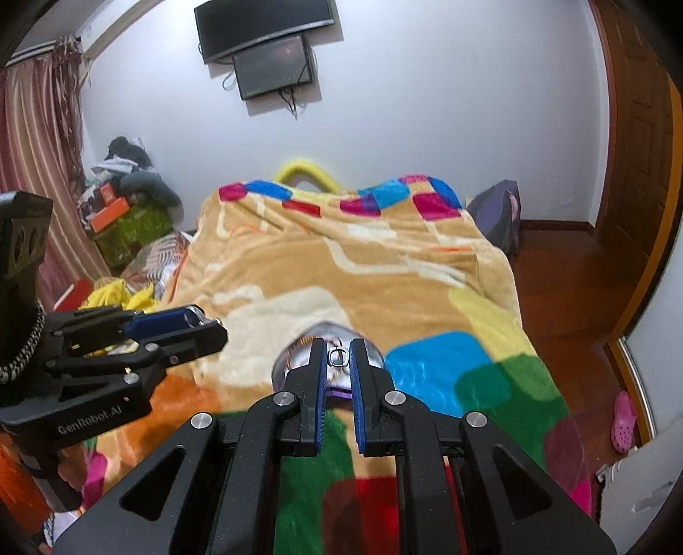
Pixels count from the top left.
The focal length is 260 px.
the tin at [376, 356] depth: 22.4 cm
the point at [400, 156] camera range: 125.9 cm
nearest pick (the point at [298, 285], the point at [130, 189]): The point at [298, 285]
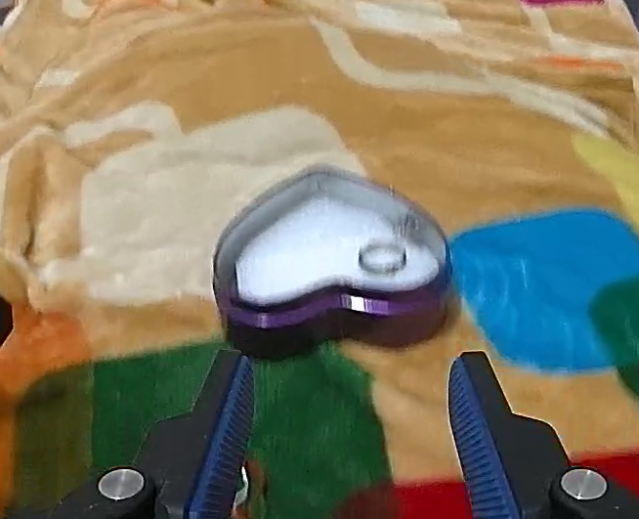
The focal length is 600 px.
the box at [334, 265] depth: 26.1 cm
the point at [370, 285] camera range: 23.6 cm
nearest pick (the point at [519, 64], the point at [593, 259]): The point at [593, 259]
